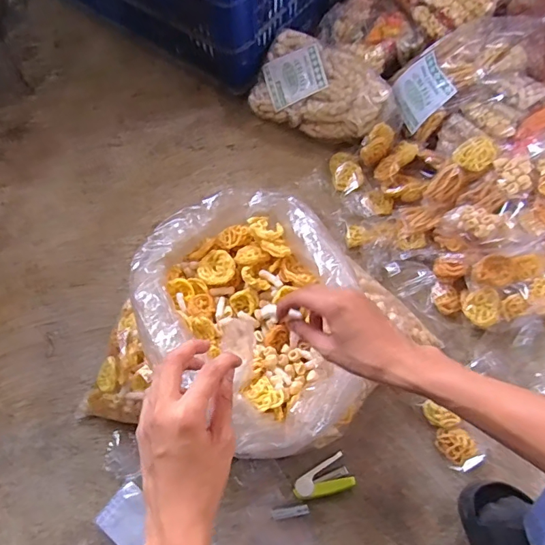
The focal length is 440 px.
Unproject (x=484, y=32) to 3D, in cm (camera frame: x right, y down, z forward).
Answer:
(32.1, -36.5, 72.5)

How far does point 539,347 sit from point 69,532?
763 mm

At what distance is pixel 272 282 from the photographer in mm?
633

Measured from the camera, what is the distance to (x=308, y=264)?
0.611 metres

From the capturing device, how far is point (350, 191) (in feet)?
2.613

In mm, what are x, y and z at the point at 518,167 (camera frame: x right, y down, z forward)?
(373, -159, 713)

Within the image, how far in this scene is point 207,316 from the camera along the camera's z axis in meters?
0.617

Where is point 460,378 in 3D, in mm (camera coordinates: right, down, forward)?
(161, 92, 384)

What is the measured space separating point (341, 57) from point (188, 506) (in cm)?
77.3

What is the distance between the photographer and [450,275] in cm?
71.8

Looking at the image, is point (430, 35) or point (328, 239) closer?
point (328, 239)

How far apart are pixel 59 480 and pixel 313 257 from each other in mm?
495

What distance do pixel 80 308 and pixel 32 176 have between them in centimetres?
29.6

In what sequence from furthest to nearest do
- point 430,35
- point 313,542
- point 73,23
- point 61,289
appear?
point 73,23 > point 430,35 > point 61,289 > point 313,542

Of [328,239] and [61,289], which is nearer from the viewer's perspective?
[328,239]

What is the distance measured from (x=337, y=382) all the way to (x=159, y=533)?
29.6cm

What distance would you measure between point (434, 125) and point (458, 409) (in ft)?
1.832

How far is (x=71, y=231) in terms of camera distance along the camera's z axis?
2.543 ft

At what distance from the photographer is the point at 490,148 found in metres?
0.737

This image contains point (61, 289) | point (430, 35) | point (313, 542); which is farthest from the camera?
point (430, 35)

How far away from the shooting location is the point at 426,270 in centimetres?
72.9

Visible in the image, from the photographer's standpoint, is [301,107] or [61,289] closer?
[61,289]

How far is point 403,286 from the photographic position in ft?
2.411
